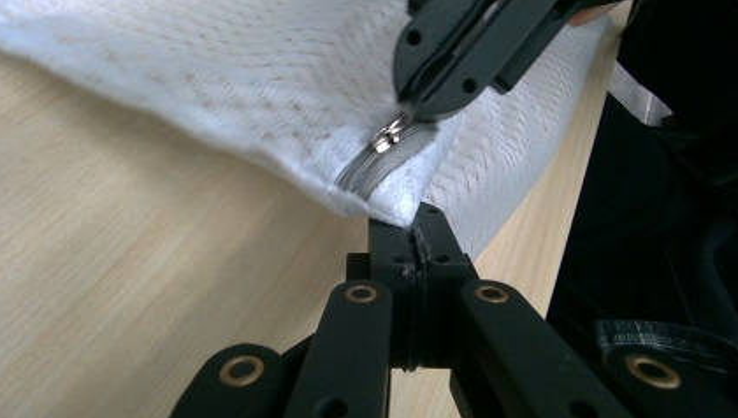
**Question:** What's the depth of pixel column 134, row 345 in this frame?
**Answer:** 10.4 centimetres

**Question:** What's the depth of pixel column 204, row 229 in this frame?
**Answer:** 12.1 centimetres

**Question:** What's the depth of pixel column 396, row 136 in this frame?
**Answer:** 11.2 centimetres

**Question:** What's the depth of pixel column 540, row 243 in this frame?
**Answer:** 18.2 centimetres

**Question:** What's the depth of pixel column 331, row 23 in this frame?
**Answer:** 16.5 centimetres

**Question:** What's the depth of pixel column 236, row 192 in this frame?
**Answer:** 12.8 centimetres

